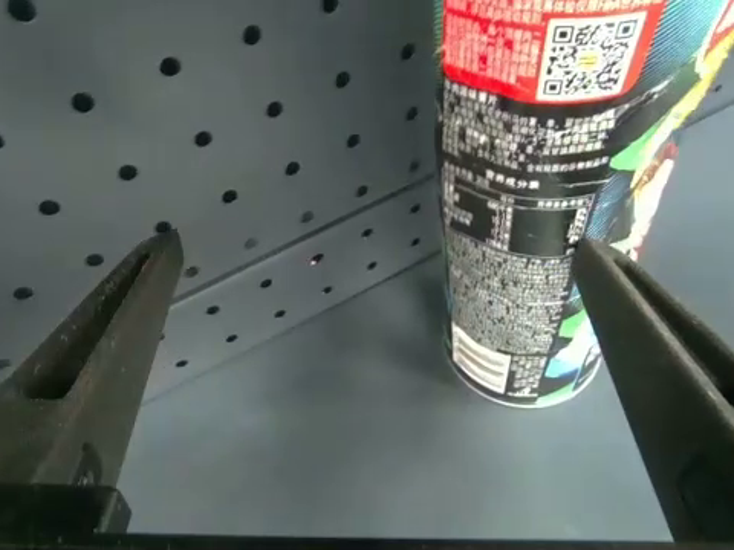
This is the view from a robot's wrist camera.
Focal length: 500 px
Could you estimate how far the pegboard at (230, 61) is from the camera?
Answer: 5.5 in.
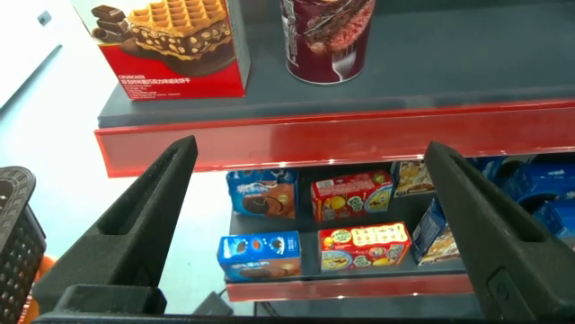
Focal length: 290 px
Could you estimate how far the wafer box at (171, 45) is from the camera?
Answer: 7.3 in.
